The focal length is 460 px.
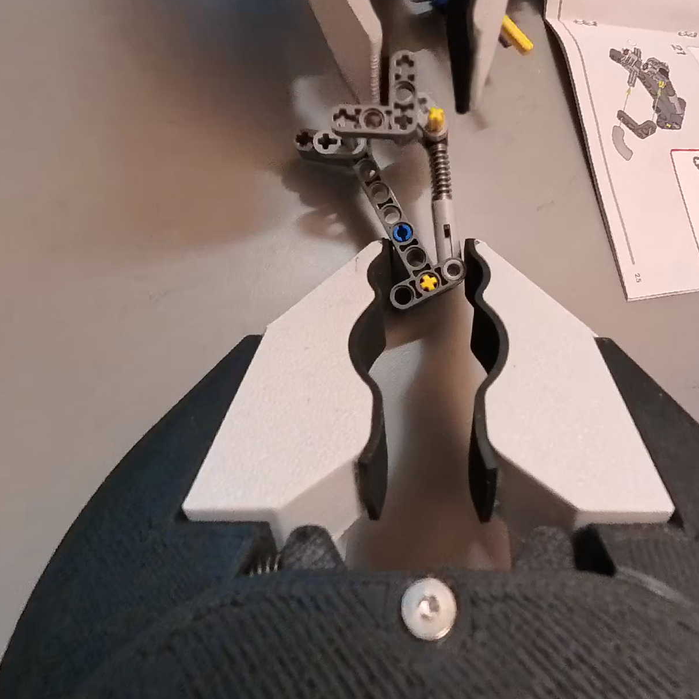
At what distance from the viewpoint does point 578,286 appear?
162 millimetres

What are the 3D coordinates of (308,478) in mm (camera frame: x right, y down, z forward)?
(-5, 18, 72)

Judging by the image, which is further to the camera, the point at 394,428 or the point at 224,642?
the point at 394,428

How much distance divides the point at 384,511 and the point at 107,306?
0.10 meters

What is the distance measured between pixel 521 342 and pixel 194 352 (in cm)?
9.4

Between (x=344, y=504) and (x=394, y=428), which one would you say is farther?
(x=394, y=428)

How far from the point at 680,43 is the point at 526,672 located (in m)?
0.27

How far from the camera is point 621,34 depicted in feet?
0.60

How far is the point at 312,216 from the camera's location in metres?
0.15

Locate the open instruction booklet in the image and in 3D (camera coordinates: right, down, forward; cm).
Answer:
(671,115), at (14.7, -10.7, 17.8)

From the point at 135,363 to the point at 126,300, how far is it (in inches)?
0.73

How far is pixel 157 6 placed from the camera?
15.8 centimetres

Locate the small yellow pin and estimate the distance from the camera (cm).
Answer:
(435, 115), 12.2 cm

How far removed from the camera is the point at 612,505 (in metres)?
0.06

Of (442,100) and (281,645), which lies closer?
(281,645)

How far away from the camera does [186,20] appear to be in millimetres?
159

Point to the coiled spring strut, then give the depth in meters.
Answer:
(440, 174), 0.132 meters

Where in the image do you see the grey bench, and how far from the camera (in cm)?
(55,272), 14.1 cm

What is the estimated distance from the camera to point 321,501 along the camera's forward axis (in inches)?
2.85

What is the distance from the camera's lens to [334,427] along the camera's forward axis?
0.257ft

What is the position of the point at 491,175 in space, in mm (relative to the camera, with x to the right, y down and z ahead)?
(55, -67, 165)
